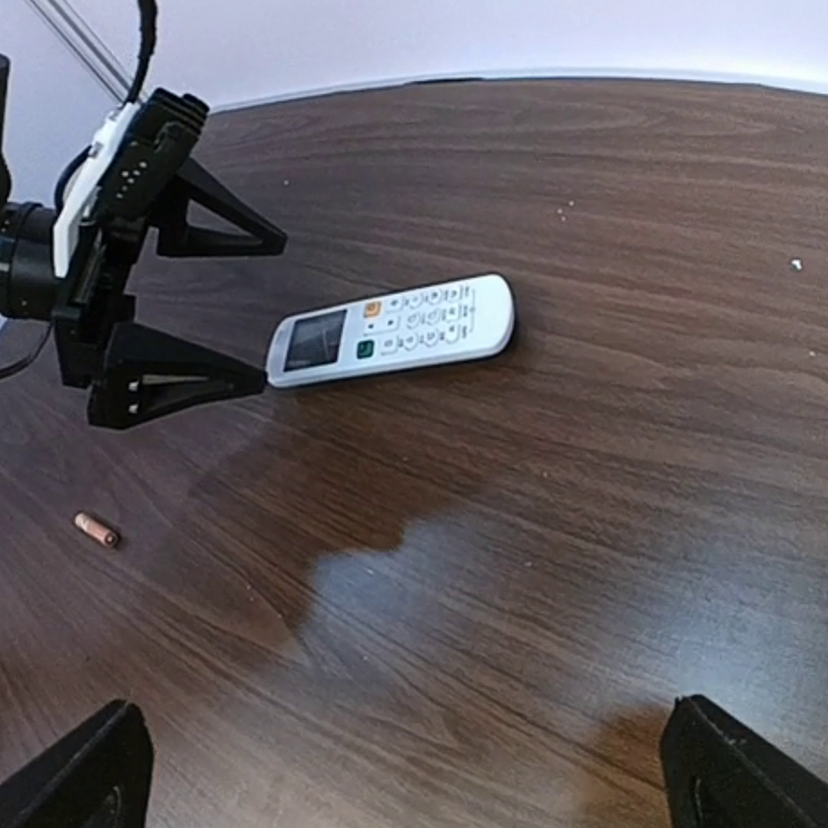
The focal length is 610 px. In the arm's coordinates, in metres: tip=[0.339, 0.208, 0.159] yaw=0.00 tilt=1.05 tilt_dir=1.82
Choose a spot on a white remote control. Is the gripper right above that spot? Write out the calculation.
White remote control: at (459, 322)
Where the gripper would land: (566, 754)
Error right in the picture ≈ -0.021 m
Error up in the picture ≈ 0.200 m
Picture right, in the arm's axes = (cos(yaw), sin(yaw)) = (cos(0.00), sin(0.00)) = (1.000, 0.000)
Picture up, in the arm's axes = (-sin(yaw), cos(yaw)) = (0.000, 1.000)
Move = error right × picture right + error up × picture up = -0.021 × (1.000, 0.000) + 0.200 × (0.000, 1.000) = (-0.021, 0.200) m
Target = tip + move = (0.339, 0.208) + (-0.021, 0.200) = (0.318, 0.408) m
Distance to move = √((-0.021)² + 0.200²) = 0.201 m
Lined up (within 0.02 m)? 0.201 ≥ 0.02, so no
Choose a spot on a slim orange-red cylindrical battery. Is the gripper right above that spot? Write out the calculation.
Slim orange-red cylindrical battery: at (83, 520)
Where the gripper would land: (566, 754)
Error right in the picture ≈ -0.297 m
Error up in the picture ≈ 0.148 m
Picture right, in the arm's axes = (cos(yaw), sin(yaw)) = (cos(0.00), sin(0.00)) = (1.000, 0.000)
Picture up, in the arm's axes = (-sin(yaw), cos(yaw)) = (0.000, 1.000)
Move = error right × picture right + error up × picture up = -0.297 × (1.000, 0.000) + 0.148 × (0.000, 1.000) = (-0.297, 0.148) m
Target = tip + move = (0.339, 0.208) + (-0.297, 0.148) = (0.042, 0.356) m
Distance to move = √((-0.297)² + 0.148²) = 0.332 m
Lined up (within 0.02 m)? 0.332 ≥ 0.02, so no
